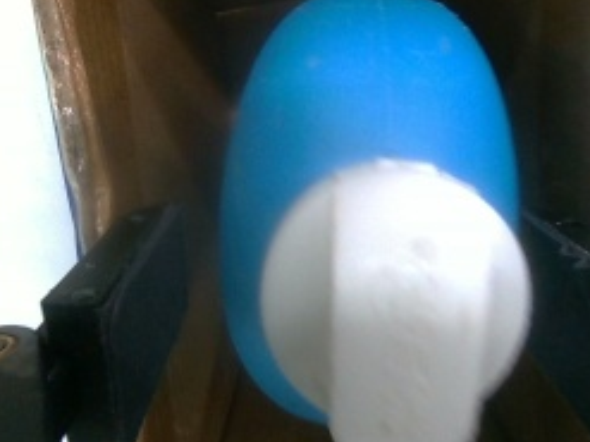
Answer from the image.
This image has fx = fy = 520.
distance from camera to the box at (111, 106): 10.2 centimeters
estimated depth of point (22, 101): 25.9 centimeters
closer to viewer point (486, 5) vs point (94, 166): point (94, 166)
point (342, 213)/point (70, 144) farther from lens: point (70, 144)
